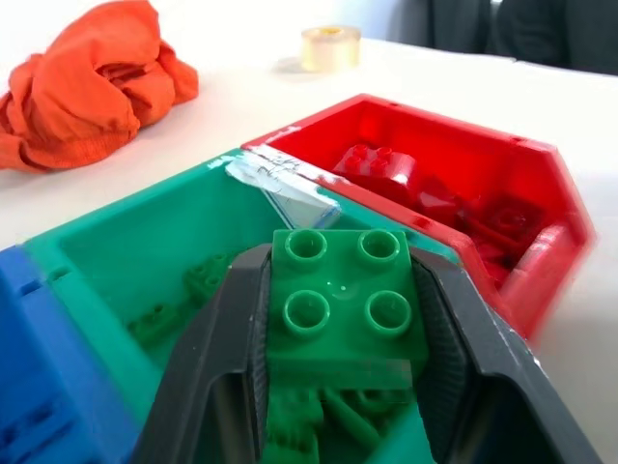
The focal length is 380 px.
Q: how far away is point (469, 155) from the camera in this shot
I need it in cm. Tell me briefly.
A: Point (469, 155) lies at roughly 24.3 cm from the camera.
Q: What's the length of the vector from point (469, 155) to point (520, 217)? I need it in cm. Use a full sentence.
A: The actual distance between point (469, 155) and point (520, 217) is close to 5.0 cm.
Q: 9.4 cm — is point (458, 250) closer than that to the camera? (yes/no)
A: no
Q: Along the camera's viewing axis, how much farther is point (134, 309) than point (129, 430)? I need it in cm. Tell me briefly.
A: Relative to point (129, 430), point (134, 309) is further back by 10.2 cm.
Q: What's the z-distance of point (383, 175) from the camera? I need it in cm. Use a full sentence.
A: From where the picture was taken, point (383, 175) is about 22.0 cm away.
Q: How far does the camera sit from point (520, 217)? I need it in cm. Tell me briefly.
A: The scene depth at point (520, 217) is 22.9 cm.
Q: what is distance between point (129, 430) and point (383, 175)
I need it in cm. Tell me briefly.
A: Going straight from point (129, 430) to point (383, 175) covers 17.3 cm.
